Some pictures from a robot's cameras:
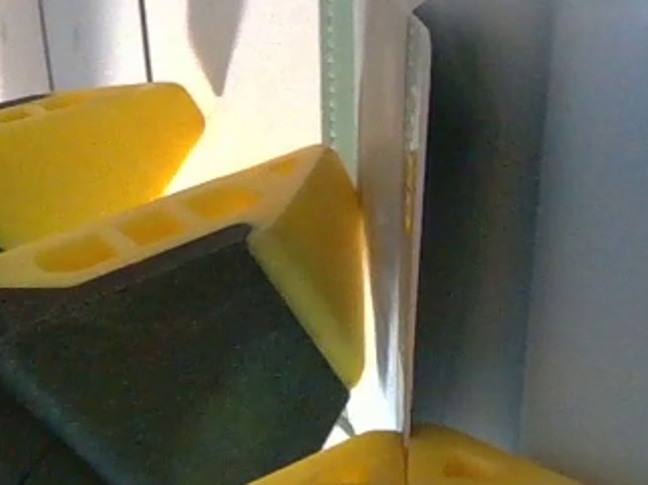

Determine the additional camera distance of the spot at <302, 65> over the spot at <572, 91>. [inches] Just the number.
2.6

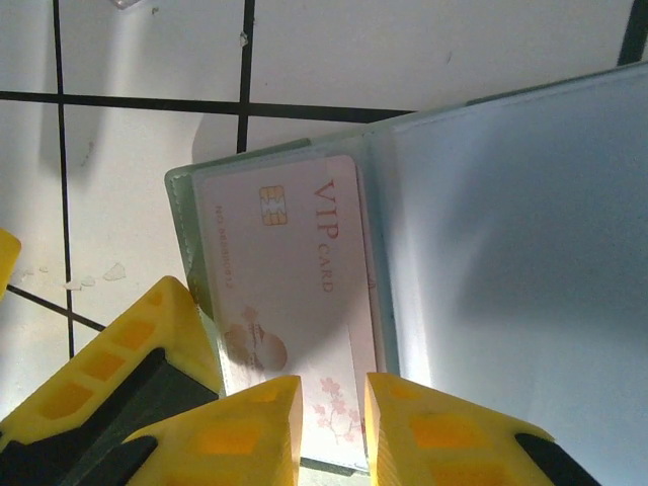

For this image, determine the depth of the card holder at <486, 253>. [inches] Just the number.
3.8

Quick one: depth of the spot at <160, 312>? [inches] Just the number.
4.8

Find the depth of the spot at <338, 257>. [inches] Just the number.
4.3

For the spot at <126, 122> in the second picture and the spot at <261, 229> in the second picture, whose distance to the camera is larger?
spot at <126, 122> in the second picture

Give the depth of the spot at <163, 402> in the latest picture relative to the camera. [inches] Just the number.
4.2

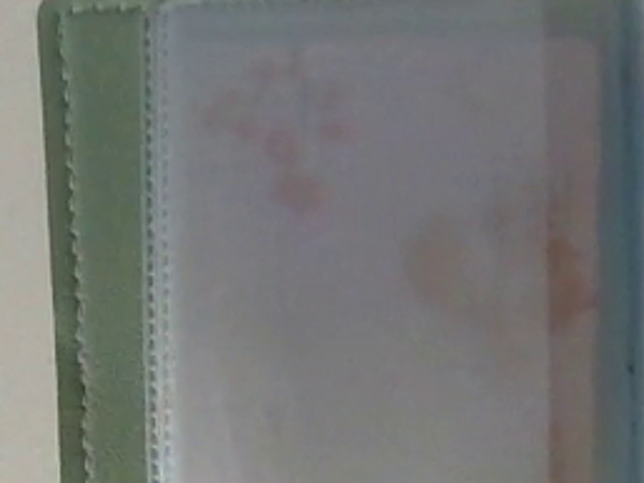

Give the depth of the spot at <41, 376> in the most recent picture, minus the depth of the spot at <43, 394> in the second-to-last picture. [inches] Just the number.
1.8

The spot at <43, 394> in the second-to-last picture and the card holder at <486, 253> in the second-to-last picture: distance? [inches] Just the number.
4.6

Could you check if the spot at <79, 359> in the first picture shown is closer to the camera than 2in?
Nope

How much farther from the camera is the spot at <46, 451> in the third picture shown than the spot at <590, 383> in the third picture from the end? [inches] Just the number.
1.4

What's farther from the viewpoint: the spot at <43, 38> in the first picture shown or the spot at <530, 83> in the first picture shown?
spot at <43, 38> in the first picture shown

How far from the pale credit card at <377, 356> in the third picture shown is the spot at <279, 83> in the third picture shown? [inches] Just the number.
1.5

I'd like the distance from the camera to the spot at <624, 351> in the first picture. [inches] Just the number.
4.0

